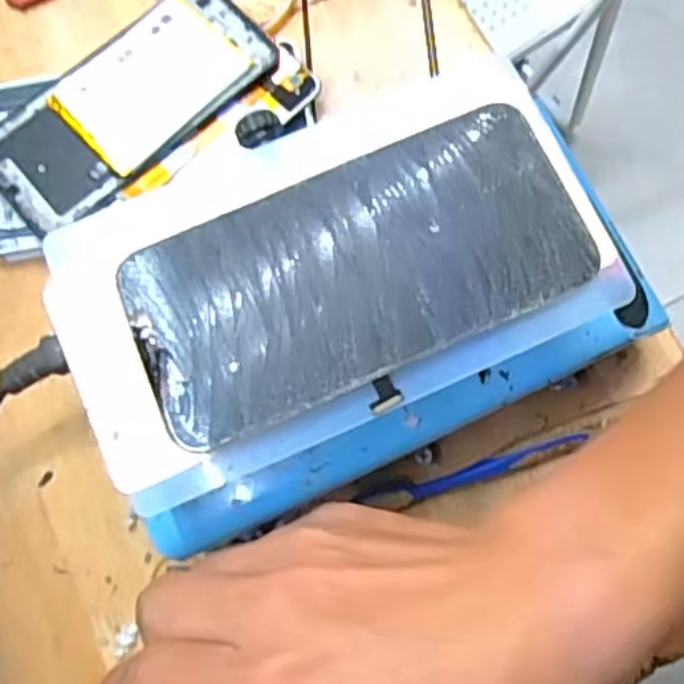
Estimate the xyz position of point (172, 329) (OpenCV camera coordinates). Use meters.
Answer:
(-0.057, -0.005, 0.257)

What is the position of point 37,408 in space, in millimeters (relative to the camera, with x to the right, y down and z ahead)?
(-155, 33, 391)

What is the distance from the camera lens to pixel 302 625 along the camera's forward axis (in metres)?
0.218

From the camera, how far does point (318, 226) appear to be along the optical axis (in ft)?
0.870

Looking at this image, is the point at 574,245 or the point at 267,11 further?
the point at 267,11

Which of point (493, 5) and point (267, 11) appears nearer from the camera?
point (267, 11)

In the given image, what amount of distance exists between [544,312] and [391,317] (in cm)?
5.3

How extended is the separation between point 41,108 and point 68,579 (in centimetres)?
24.1

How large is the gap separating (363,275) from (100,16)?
0.289 meters

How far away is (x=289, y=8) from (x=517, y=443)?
0.278 meters

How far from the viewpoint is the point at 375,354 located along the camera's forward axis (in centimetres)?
25.4

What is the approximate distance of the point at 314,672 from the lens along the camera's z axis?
8.25 inches

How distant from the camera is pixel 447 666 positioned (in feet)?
0.705

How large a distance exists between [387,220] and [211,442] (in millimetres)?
96

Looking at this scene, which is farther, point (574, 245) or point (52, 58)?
point (52, 58)

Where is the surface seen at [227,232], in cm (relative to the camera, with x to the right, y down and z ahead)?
(-4.1, -3.9, 26.6)

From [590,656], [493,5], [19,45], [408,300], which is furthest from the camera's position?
[493,5]

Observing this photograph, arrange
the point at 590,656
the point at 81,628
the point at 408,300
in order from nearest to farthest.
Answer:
the point at 590,656, the point at 408,300, the point at 81,628

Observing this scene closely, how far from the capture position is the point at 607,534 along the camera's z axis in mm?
225

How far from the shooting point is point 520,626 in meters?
0.220

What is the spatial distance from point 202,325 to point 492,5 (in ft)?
2.091

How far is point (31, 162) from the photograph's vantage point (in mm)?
391

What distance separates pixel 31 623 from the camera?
37.2cm
